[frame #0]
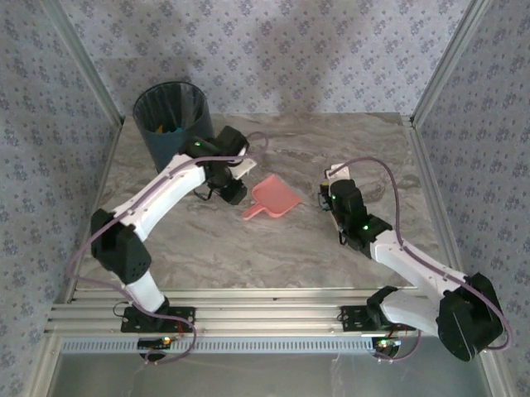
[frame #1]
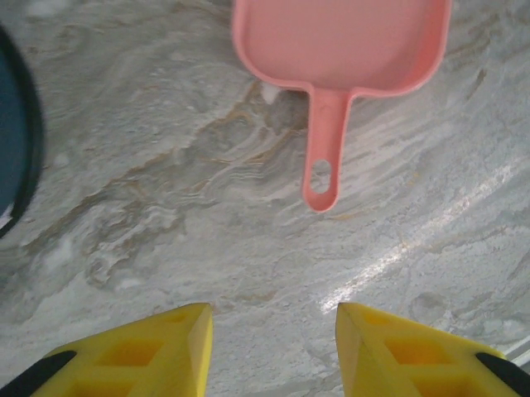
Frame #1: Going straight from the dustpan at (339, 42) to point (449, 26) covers 0.078 metres.
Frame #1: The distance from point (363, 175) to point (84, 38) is 0.236 metres.
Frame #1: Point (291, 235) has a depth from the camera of 0.263 metres.
